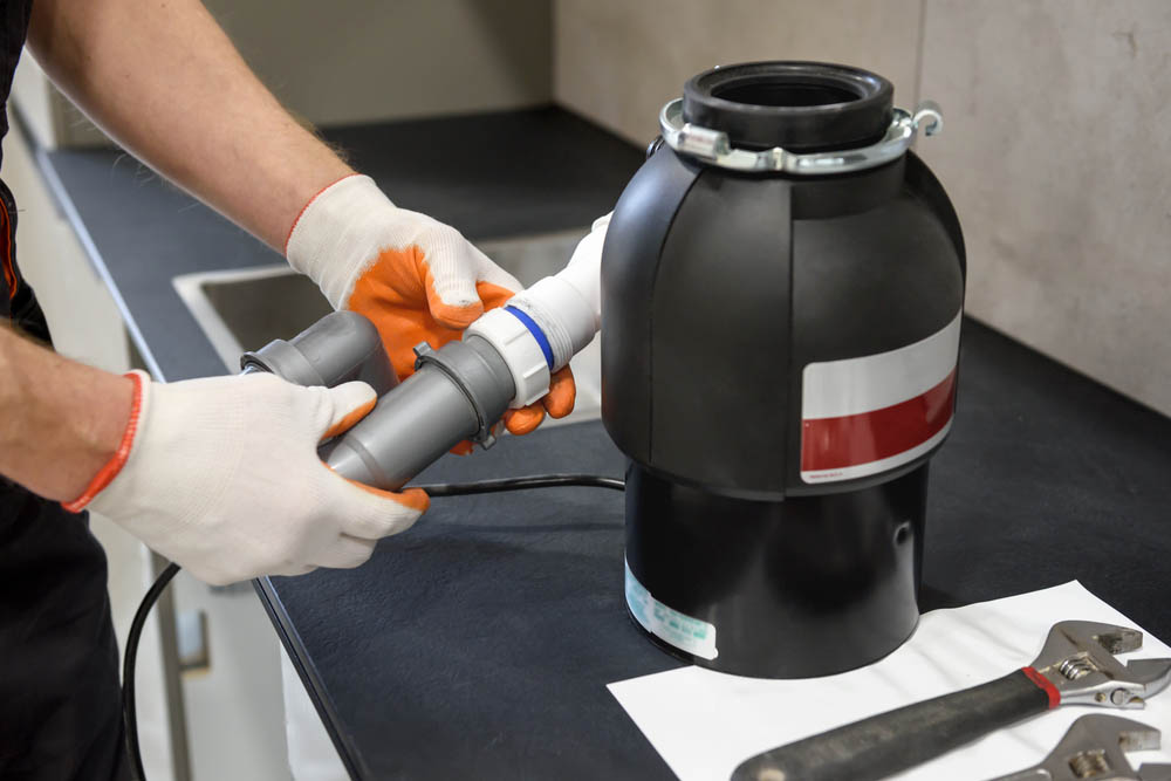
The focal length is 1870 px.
Operator: How far off is the white work glove at (246, 478) from whoever took this picture?
A: 6.8 in
B: 22.4 in
C: 12.4 in
D: 40.7 in
Robot: D: 40.7 in
Operator: Do you know how wide the black disposal housing is?
A: 10.7 in
B: 7.3 in
Robot: B: 7.3 in
Operator: Find the true width of the white work glove at (246, 478).
A: 2.9 in
B: 10.9 in
C: 7.0 in
D: 4.5 in
Robot: D: 4.5 in
Operator: distance camera the metal mounting ring
A: 37.2 in
B: 18.4 in
Robot: A: 37.2 in
Operator: What would a ruler say the metal mounting ring is, lengthwise?
A: 2.9 in
B: 5.4 in
Robot: B: 5.4 in
Operator: Length of the black disposal housing (longest side)?
A: 19.2 in
B: 12.7 in
Robot: B: 12.7 in
